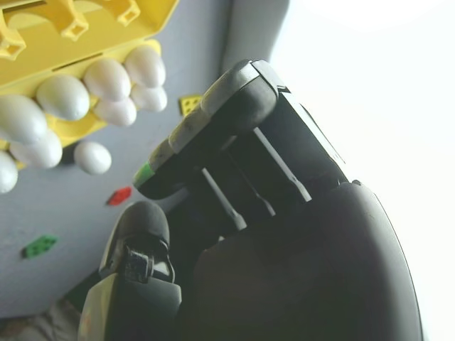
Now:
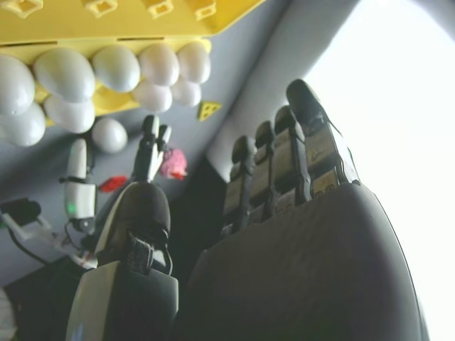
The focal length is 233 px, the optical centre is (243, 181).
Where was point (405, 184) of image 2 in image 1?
[409, 139]
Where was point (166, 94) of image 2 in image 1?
[127, 107]
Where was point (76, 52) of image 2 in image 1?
[16, 96]
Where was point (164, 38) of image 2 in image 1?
[103, 52]
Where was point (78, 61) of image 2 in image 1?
[20, 104]
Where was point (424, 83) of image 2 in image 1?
[405, 23]
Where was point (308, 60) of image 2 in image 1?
[274, 28]
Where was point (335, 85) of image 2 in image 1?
[309, 48]
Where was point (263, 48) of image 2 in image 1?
[227, 26]
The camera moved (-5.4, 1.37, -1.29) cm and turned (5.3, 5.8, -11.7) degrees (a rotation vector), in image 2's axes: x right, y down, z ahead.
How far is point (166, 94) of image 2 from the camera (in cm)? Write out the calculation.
Match in image 1: (127, 107)
Lens distortion: small
Corrected for the turn = (127, 107) rotated by (-5.3, -5.8, 11.7) degrees = (116, 102)
Shift in x = 116 - 166 = -50 px
Pixels from centre = 116 - 243 = -127 px
Depth = (focal length · move right - pixels from centre · move ahead) / shift = (233 · (-5.4) - (-127) · (-1.29)) / (-50) = (-1258.2 - 163.83) / (-50) = -1422.03 / (-50) = 28.4 cm
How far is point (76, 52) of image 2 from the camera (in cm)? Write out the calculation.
Match in image 1: (16, 96)
Lens distortion: too large to triangulate
Depth by eye ≈ 19.6 cm
